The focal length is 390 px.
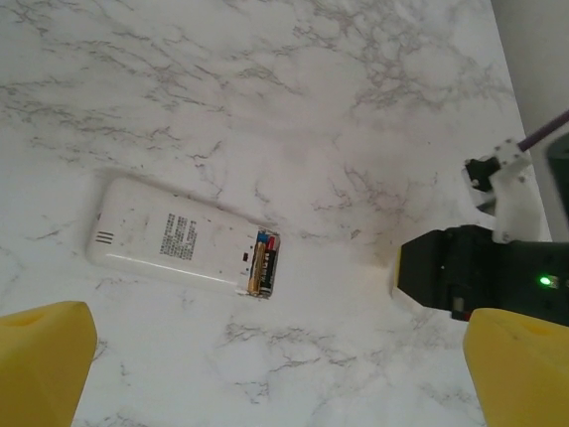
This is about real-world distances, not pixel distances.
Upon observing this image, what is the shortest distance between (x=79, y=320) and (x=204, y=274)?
0.523ft

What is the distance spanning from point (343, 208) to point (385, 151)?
9.2cm

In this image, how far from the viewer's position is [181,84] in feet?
0.911

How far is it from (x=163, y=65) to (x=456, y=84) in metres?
0.399

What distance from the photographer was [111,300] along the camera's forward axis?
0.228 meters

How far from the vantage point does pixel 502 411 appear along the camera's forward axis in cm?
8.1

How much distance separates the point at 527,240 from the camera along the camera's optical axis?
11.07 inches

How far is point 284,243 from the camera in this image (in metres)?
0.307

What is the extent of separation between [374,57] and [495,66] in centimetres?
28.9

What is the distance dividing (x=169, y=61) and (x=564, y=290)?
0.296m

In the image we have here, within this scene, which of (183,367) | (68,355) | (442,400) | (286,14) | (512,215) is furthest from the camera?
(442,400)

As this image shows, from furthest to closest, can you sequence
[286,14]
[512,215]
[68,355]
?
[286,14] → [512,215] → [68,355]

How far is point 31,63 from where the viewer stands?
0.223 m

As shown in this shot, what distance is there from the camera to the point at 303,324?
30.5 cm

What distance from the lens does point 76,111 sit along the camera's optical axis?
0.234 metres

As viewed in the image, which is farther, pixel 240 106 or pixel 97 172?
pixel 240 106

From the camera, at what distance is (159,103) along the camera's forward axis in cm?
26.6

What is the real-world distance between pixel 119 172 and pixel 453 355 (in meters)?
0.367

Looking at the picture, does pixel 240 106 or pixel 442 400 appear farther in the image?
pixel 442 400

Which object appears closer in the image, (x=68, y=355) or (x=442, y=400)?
(x=68, y=355)

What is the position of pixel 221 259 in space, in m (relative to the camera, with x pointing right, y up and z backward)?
(-0.041, -0.030, -0.255)

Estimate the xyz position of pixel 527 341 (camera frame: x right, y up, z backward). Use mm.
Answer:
(46, -24, -74)

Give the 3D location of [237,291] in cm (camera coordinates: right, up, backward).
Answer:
(-3.2, -5.3, -26.4)
